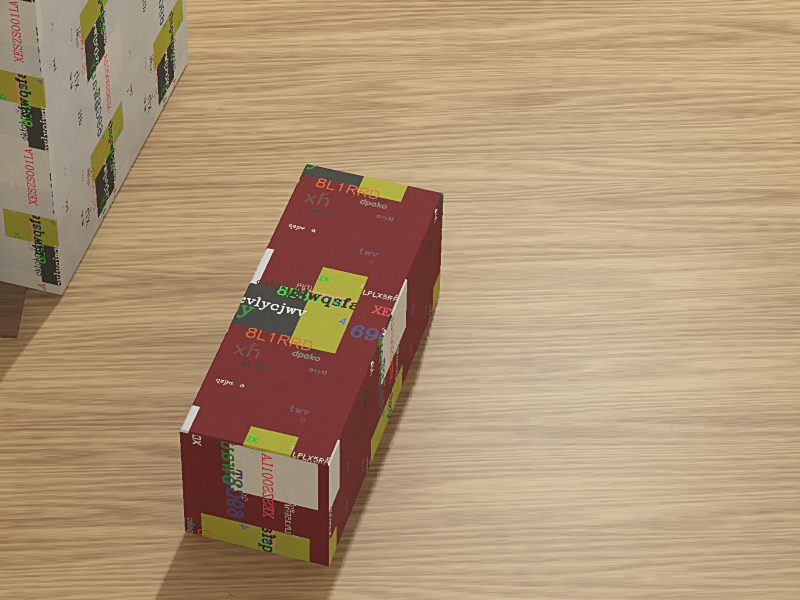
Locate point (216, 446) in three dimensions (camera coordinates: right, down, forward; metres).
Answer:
(-0.085, 0.068, 1.336)

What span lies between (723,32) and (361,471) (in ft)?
1.333

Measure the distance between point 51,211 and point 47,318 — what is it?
0.064 metres

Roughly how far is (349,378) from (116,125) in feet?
0.799

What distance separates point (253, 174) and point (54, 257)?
14.0 centimetres

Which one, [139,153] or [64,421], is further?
[139,153]

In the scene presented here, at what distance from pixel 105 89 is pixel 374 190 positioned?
155 mm

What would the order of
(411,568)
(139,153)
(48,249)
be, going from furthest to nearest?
(139,153) → (48,249) → (411,568)

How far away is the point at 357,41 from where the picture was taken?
1648 millimetres

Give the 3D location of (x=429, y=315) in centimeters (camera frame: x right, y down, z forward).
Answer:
(1.5, 0.8, 148.9)

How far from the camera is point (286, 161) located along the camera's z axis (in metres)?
1.575

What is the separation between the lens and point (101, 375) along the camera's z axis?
1460mm

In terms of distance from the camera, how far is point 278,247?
4.667ft

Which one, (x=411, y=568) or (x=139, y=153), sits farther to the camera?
(x=139, y=153)

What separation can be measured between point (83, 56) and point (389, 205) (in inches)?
6.73

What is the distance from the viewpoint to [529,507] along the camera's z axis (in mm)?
1403

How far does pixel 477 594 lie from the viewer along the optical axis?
136.5cm

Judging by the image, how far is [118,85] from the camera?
151.2 cm

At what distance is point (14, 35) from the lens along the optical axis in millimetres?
1376

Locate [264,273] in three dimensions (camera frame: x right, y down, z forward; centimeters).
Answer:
(-6.6, -1.3, 140.9)

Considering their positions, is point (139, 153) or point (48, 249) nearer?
point (48, 249)

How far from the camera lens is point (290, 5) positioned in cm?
166.9

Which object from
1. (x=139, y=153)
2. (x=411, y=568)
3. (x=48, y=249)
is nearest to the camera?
(x=411, y=568)
